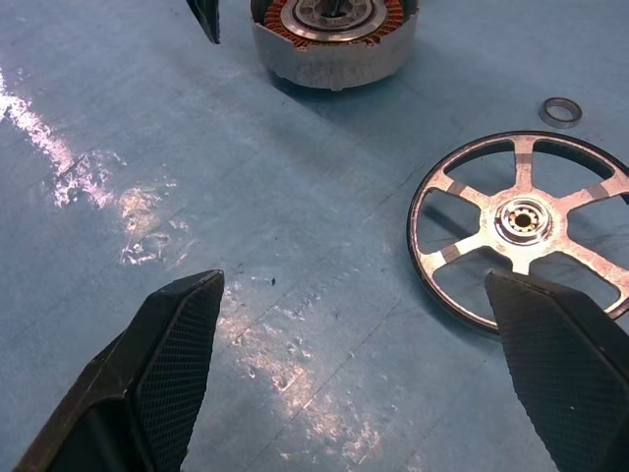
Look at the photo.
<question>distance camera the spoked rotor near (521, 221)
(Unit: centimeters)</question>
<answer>15.6 cm</answer>
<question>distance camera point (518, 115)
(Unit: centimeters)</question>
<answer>21.4 cm</answer>
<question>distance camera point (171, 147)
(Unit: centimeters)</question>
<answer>21.3 cm</answer>
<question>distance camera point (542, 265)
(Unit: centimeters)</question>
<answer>17.0 cm</answer>
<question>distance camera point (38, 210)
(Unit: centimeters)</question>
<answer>19.6 cm</answer>
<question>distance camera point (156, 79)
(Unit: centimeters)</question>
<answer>24.2 cm</answer>
